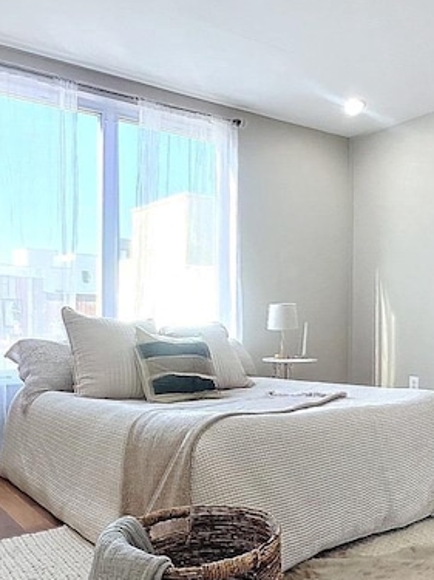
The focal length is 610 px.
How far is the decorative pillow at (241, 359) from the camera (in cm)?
398.9
